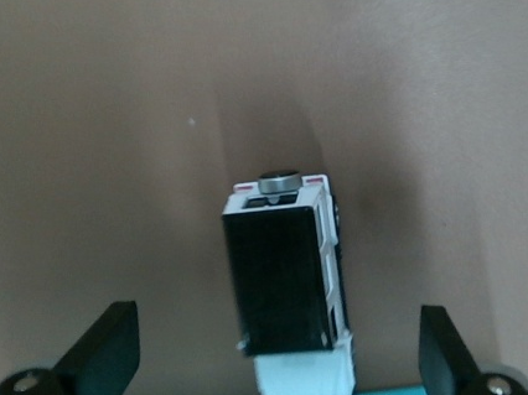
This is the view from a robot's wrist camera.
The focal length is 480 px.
Is the closest approach of the TCP's axis to the small white jeep toy @ (x=284, y=301) within 0.03 meters? Write 1 for yes and 0 for no. 1
Would the gripper still be short of the small white jeep toy @ (x=284, y=301) after advancing 0.032 meters in the direction it points? Write 1 for yes and 0 for no. 1
